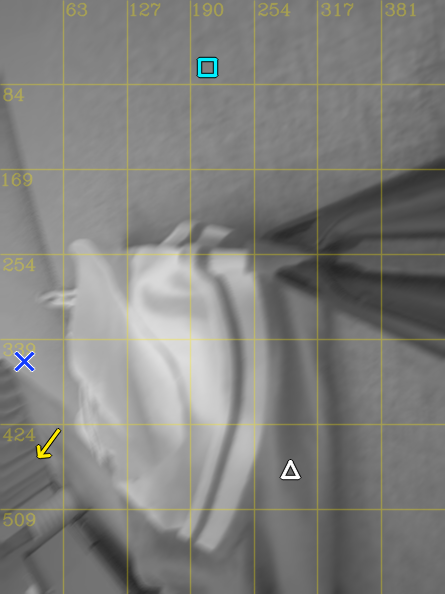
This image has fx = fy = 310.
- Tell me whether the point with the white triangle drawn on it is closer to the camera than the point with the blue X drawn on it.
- Yes.
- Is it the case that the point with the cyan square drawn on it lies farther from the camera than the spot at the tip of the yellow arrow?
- No.
